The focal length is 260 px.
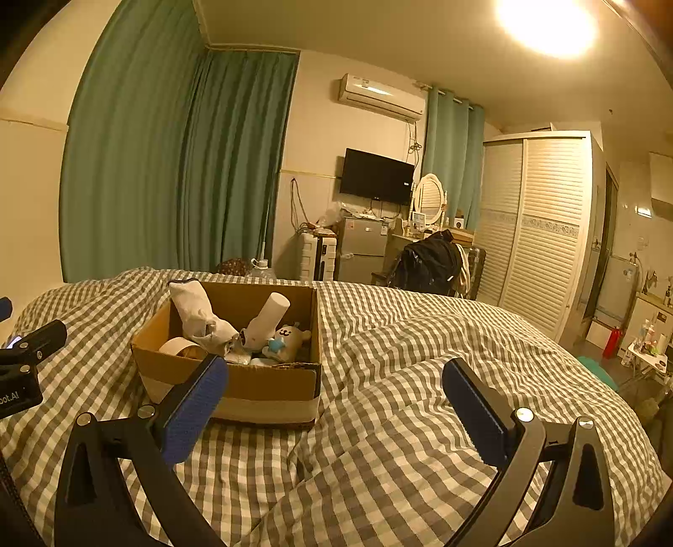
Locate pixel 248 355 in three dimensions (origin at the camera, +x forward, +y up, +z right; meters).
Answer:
(0.371, -0.112, -0.134)

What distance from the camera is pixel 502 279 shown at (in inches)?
93.14

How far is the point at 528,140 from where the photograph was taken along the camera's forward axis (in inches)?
72.33

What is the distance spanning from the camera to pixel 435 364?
0.343 meters

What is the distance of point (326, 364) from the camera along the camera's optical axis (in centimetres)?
39.1

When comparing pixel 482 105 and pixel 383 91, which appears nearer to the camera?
pixel 383 91

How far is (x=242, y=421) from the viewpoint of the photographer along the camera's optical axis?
25.7 centimetres

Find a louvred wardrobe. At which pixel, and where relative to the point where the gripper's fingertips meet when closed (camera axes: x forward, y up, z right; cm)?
[543,227], offset (170.9, 55.6, 196.2)

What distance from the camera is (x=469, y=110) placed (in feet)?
7.893

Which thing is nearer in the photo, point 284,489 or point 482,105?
point 284,489

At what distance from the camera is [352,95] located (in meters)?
1.994

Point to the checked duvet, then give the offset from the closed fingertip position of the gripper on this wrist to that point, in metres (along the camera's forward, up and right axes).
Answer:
(421, 379), offset (0.175, -0.088, 0.108)

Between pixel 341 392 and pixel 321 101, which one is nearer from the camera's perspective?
pixel 341 392

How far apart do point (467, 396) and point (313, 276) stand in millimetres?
1997

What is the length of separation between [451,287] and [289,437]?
143.1 cm

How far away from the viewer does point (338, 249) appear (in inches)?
82.93

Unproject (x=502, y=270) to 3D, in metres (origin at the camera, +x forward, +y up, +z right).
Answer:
(2.382, 0.124, 1.791)

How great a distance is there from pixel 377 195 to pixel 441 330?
2191mm

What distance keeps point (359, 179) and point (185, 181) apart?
1.610 metres
